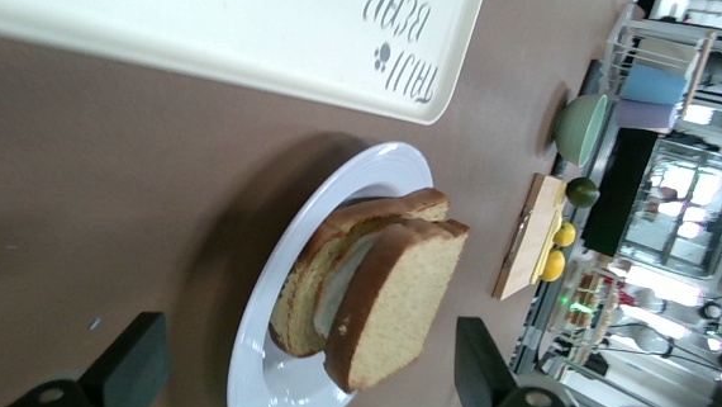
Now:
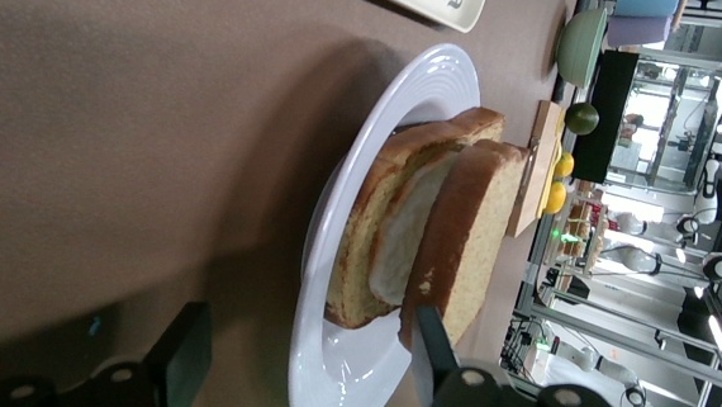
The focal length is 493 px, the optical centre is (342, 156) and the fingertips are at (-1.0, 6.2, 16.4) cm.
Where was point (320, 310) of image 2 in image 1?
[260, 336]
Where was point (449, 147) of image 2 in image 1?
[392, 221]
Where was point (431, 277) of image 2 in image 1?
[347, 322]
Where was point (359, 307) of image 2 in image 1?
[303, 340]
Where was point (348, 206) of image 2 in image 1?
[291, 260]
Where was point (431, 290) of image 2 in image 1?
[346, 333]
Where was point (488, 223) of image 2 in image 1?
[405, 286]
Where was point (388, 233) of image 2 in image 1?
[330, 284]
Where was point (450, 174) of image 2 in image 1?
[374, 245]
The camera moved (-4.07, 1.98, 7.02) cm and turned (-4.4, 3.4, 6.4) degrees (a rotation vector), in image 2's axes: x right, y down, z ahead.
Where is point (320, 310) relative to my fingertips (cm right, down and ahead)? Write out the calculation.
Same point in image 1: (260, 336)
Lens distortion: small
With the camera's turn undone = (260, 336) rotated by (4.4, -3.4, -6.4) degrees = (250, 305)
Shift in x = 250 − 320 = -70 px
Pixels from centre = 250 − 342 = -92 px
Depth = (focal length × move right − pixels from centre × move ahead) / shift = (493 × (-4.07) − (-92) × 7.02) / (-70) = (-2006.51 − (-645.84)) / (-70) = -1360.67 / (-70) = 19.4 cm
Right of the camera = (x − centre x) × depth / focal length = (320 − 342) × 19.4 / 493 = -0.9 cm
Down from the camera = (y − centre y) × depth / focal length = (310 − 156) × 19.4 / 493 = 6.1 cm
From the fingertips = (right, down, depth) − fingertips = (-0.9, 6.1, 19.4) − (-1.0, 6.2, 16.4) = (0.1, -0.1, 3.0) cm
Between the fingers? no
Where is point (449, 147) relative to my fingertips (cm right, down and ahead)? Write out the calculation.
Same point in image 1: (392, 221)
Lens distortion: small
With the camera's turn undone = (392, 221) rotated by (4.4, -3.4, -6.4) degrees = (367, 178)
Shift in x = 367 − 449 = -82 px
Pixels from centre = 367 − 342 = 25 px
Depth = (focal length × move right − pixels from centre × move ahead) / shift = (493 × (-4.07) − 25 × 7.02) / (-82) = (-2006.51 − 175.5) / (-82) = -2182.01 / (-82) = 26.6 cm
Right of the camera = (x − centre x) × depth / focal length = (449 − 342) × 26.6 / 493 = 5.8 cm
Down from the camera = (y − centre y) × depth / focal length = (147 − 156) × 26.6 / 493 = -0.5 cm
From the fingertips = (right, down, depth) − fingertips = (5.8, -0.5, 26.6) − (-1.0, 6.2, 16.4) = (6.8, -6.7, 10.2) cm
Between the fingers? no
